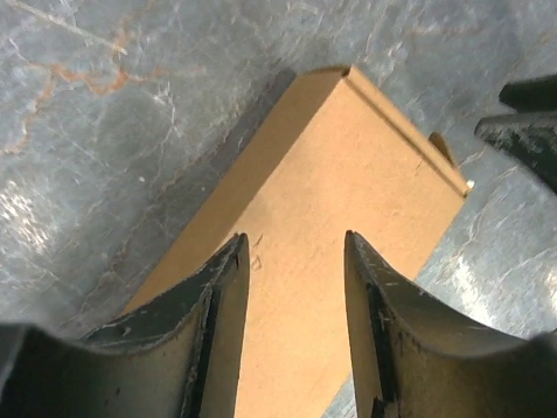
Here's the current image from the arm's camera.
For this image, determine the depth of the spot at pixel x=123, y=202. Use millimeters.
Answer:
215 mm
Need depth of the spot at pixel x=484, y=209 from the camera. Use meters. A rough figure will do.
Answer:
0.30 m
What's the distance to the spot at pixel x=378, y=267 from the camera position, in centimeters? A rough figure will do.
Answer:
11 cm
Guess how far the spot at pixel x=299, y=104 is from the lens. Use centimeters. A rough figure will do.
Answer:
20 cm
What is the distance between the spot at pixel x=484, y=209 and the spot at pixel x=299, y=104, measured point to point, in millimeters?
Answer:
164 mm
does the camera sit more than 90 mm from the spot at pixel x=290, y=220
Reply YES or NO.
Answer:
YES
